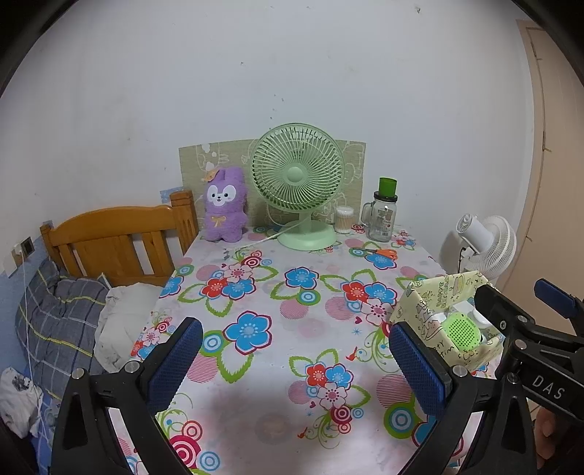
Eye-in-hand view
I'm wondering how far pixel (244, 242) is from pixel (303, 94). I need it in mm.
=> 481
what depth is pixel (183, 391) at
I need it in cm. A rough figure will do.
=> 25
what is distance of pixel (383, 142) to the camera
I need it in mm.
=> 626
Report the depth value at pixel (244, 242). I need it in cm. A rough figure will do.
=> 64
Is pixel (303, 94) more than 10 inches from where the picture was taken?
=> yes
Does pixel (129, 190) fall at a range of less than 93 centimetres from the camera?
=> yes
